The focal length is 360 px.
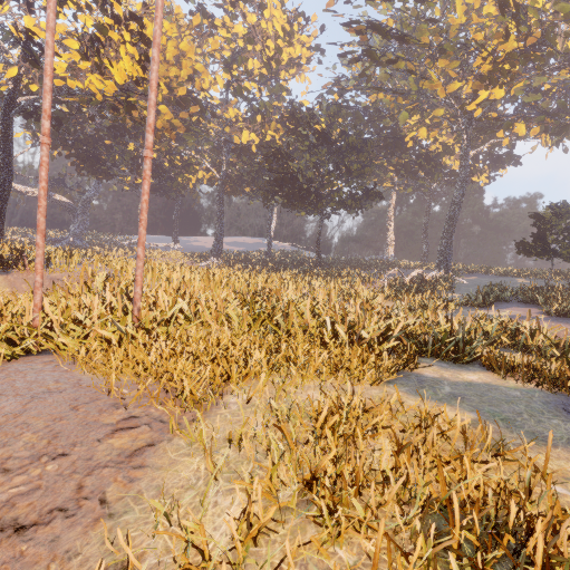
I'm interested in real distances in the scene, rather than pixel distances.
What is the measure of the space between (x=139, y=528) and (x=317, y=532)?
1.47 metres

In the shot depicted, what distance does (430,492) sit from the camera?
2.98 m

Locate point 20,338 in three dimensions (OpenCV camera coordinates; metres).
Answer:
(-5.67, 1.18, 8.01)

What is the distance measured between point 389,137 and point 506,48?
803 inches

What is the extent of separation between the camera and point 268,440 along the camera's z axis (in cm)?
398

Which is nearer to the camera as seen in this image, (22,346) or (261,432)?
(261,432)

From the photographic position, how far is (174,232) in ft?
267

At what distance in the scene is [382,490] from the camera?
3141 millimetres

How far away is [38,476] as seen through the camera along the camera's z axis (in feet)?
11.7

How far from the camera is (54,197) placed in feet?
193

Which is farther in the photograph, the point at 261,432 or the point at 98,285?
the point at 98,285

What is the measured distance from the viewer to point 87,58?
24.8 meters

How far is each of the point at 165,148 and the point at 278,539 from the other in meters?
50.1

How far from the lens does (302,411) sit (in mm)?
4508

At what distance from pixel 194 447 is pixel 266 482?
117 centimetres

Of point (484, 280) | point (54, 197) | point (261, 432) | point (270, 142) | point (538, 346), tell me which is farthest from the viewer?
point (54, 197)

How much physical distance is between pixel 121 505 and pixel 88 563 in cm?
53

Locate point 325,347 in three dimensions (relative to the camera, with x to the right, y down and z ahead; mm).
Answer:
(851, 1304, 7290)

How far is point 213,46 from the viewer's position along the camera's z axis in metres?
30.3

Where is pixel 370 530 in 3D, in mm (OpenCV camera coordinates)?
(661, 1877, 2611)

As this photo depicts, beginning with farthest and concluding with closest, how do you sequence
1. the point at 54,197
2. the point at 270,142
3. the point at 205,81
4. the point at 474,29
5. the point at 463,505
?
1. the point at 54,197
2. the point at 270,142
3. the point at 205,81
4. the point at 474,29
5. the point at 463,505

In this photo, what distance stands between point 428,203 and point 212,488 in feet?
175

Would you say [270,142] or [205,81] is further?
[270,142]
